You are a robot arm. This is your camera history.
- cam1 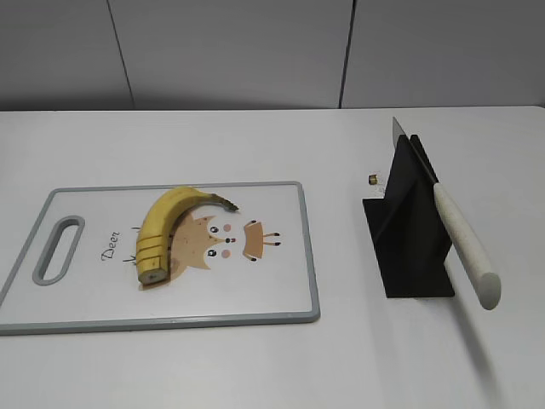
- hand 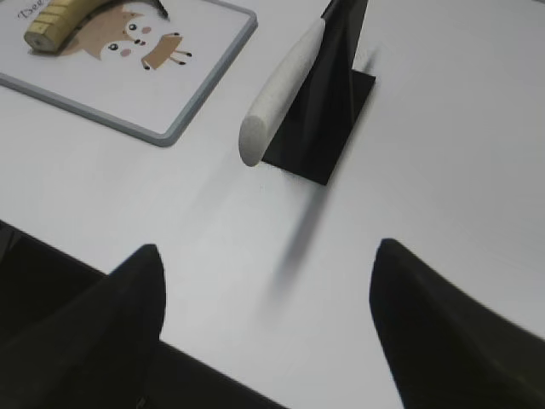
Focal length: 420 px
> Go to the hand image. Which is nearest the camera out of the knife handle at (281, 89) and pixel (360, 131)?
knife handle at (281, 89)
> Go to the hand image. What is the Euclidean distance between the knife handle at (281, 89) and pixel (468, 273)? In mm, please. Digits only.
238
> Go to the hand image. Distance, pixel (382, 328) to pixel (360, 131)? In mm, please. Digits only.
352
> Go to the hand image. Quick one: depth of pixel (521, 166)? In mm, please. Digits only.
430
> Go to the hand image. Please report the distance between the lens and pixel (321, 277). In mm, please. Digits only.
361
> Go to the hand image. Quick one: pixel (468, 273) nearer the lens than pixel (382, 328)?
No
